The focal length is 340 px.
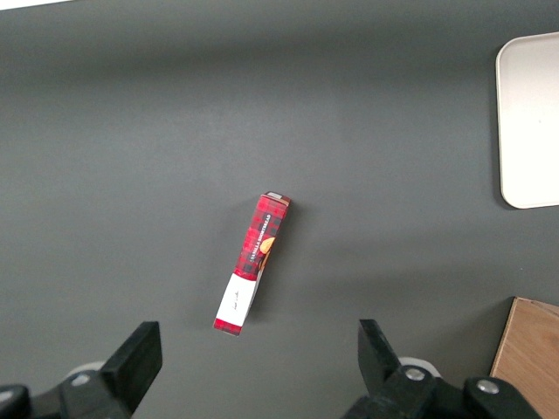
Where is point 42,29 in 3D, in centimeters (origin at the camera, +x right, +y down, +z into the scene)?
(-38.3, -29.6, 54.0)

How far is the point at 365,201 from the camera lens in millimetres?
552

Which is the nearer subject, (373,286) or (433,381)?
(433,381)

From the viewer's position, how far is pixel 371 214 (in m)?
0.554

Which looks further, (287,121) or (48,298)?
(48,298)

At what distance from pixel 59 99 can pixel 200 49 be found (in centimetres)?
24.7

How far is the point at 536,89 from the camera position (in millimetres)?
523

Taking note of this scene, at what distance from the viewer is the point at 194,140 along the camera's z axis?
0.552 meters

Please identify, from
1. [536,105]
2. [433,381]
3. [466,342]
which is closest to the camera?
[433,381]

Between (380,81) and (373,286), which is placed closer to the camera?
(380,81)

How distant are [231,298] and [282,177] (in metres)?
0.206

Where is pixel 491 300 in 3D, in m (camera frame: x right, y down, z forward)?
(0.350, 0.145, 0.563)

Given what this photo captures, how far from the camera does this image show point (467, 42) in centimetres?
51.8

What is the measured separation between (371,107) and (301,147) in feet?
0.413

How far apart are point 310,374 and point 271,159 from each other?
38.0cm

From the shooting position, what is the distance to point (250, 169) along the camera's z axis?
21.76 inches

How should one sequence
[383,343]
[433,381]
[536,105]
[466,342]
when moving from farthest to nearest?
[466,342], [536,105], [383,343], [433,381]

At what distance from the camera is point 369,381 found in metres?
0.120

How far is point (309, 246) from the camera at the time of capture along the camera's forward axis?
22.22 inches

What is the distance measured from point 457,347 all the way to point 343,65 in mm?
507

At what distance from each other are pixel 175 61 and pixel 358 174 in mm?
344

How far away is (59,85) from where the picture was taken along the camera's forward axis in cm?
54.9

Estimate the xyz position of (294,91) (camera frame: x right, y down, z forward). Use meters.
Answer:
(0.020, -0.195, 0.536)
